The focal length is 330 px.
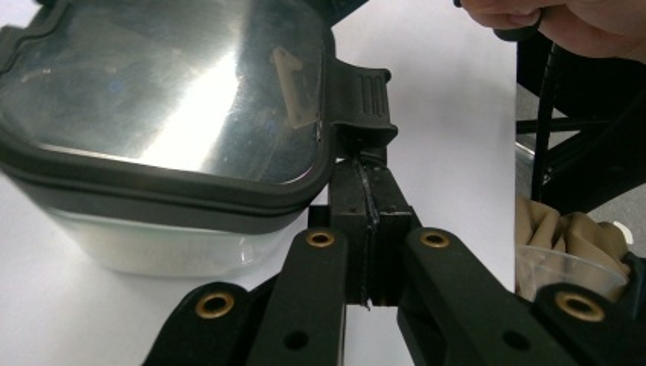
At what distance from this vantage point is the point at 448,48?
274mm

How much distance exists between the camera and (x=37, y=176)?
0.236 feet

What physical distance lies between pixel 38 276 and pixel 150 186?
8.5 centimetres

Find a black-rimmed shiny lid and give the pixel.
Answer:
[168, 92]

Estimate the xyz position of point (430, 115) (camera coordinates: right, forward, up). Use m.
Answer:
(0.075, 0.232, 0.048)

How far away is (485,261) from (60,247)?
21.1cm

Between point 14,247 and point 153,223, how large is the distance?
7.8 centimetres

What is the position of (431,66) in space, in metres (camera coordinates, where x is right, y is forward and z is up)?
(0.085, 0.257, 0.091)

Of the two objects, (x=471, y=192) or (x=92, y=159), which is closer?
(x=92, y=159)

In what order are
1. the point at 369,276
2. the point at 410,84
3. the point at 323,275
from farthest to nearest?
1. the point at 410,84
2. the point at 369,276
3. the point at 323,275

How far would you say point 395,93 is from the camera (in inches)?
9.02

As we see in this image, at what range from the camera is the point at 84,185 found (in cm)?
7.5

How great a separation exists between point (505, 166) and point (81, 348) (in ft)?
0.843

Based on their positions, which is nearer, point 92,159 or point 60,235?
point 92,159

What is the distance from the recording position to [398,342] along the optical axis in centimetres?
15.7

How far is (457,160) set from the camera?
22.2cm

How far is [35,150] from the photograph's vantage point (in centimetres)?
7.1

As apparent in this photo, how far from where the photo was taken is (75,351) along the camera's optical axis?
4.59 inches
